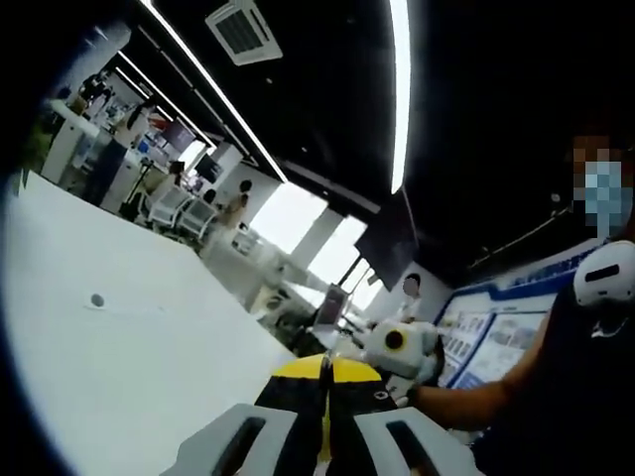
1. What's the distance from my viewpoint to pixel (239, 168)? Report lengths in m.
5.833 m
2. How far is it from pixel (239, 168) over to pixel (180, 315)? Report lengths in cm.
660.6 cm
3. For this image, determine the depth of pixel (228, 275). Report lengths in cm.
106.0 cm
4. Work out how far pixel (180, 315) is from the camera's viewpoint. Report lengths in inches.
19.5 in
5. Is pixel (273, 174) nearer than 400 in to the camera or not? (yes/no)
yes
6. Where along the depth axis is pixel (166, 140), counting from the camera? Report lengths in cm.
194.0 cm
